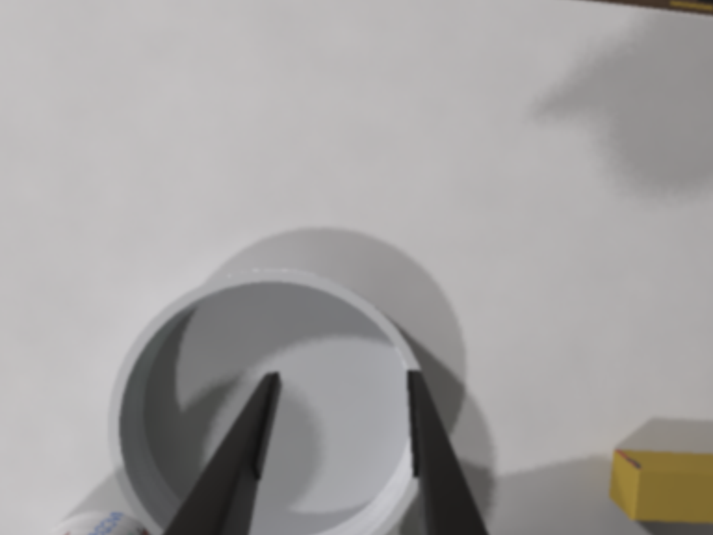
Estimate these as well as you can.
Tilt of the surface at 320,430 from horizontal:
0°
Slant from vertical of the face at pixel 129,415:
4°
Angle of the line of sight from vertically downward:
4°
